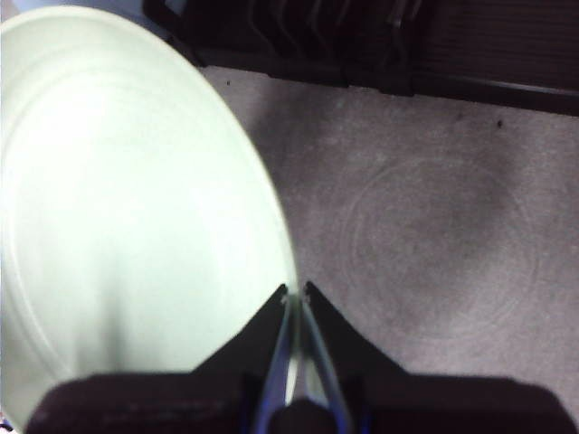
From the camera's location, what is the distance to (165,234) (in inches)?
6.74

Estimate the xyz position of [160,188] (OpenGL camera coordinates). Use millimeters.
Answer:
(-56, 11, -168)

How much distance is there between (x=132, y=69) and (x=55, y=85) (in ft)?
0.134

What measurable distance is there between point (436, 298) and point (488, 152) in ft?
0.322

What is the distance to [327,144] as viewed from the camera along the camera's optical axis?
306 millimetres

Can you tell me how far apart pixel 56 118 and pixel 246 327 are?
140mm

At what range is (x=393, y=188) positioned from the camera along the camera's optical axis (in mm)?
281

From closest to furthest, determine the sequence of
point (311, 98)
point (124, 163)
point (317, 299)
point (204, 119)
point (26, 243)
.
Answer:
point (317, 299) → point (204, 119) → point (124, 163) → point (26, 243) → point (311, 98)

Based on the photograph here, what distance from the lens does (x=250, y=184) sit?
0.150m

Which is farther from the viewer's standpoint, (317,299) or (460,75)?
(460,75)

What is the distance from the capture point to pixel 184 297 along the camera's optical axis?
17.3cm

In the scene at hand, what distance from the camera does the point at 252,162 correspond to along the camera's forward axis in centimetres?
13.9

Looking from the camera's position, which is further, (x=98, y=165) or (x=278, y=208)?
(x=98, y=165)

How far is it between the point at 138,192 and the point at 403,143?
18.2 cm

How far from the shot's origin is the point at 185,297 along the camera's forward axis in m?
0.172

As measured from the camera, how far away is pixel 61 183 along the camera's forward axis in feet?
0.616

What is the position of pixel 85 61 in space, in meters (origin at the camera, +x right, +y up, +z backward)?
(-0.084, 0.061, -0.162)

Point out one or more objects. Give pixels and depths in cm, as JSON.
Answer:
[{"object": "plate", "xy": [126, 208], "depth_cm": 17.7}]
